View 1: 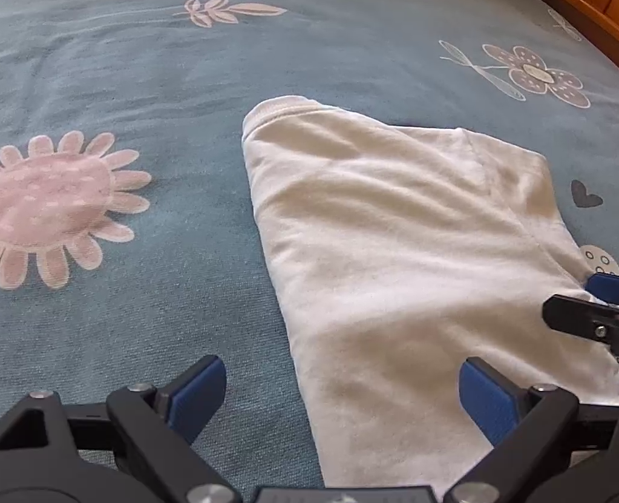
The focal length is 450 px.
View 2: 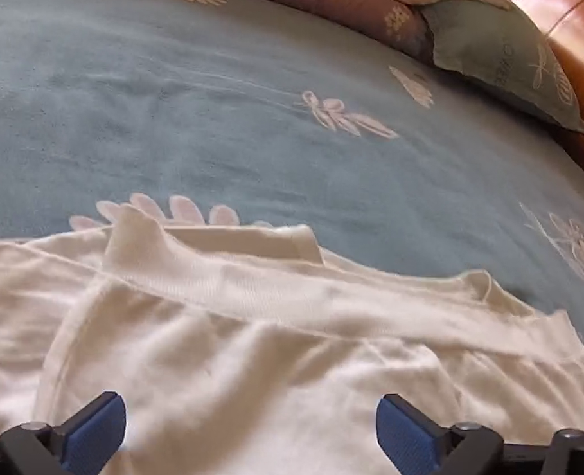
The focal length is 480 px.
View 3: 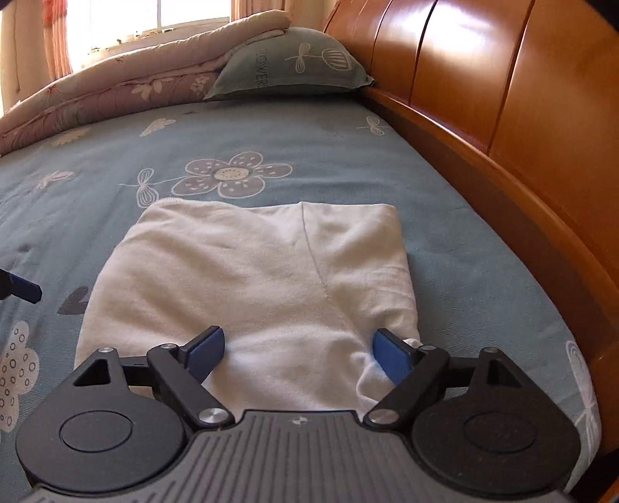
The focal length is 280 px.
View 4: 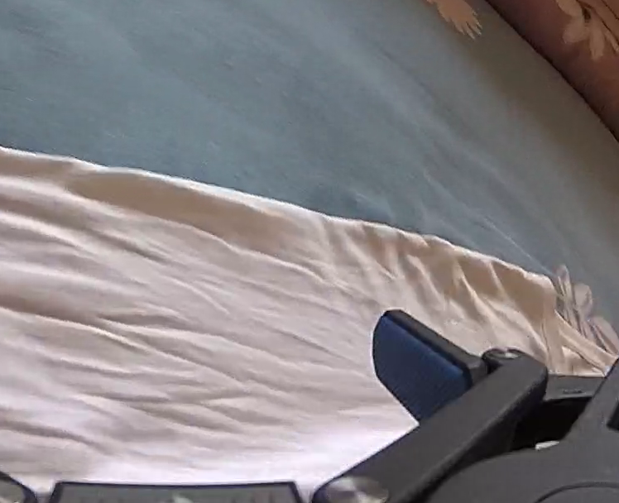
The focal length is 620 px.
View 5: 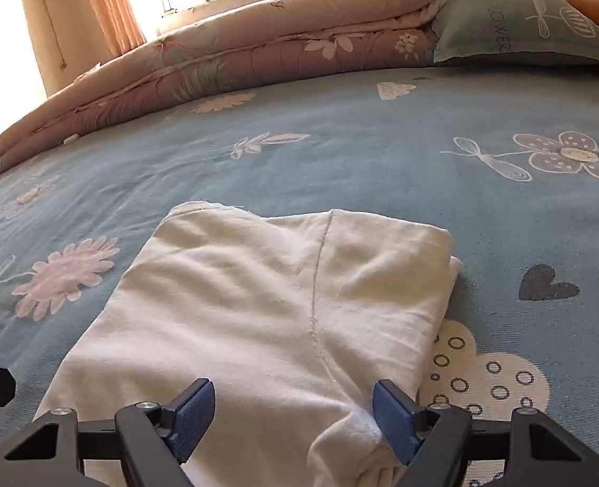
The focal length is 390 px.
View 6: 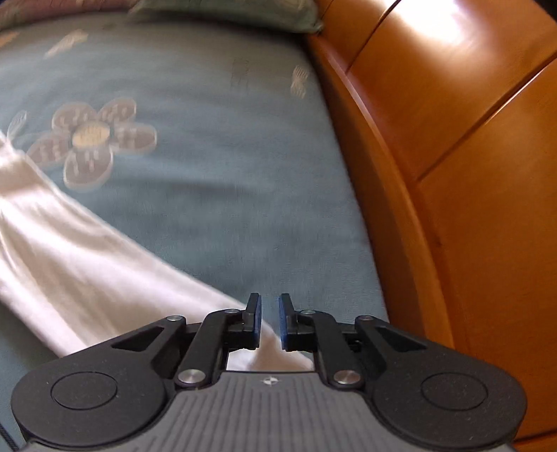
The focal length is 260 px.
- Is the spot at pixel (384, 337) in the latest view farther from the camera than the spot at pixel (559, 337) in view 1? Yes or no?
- No.
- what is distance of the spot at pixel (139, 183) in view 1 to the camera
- 10.8 inches.
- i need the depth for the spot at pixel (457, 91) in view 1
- 16.7 inches.
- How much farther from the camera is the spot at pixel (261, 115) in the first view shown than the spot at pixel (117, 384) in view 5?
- 4.1 inches.
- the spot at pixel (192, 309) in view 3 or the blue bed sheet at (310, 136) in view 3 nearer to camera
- The spot at pixel (192, 309) in view 3.
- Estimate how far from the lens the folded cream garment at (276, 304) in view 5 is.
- 8.2 inches.
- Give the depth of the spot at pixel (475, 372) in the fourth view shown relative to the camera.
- 4.3 inches.
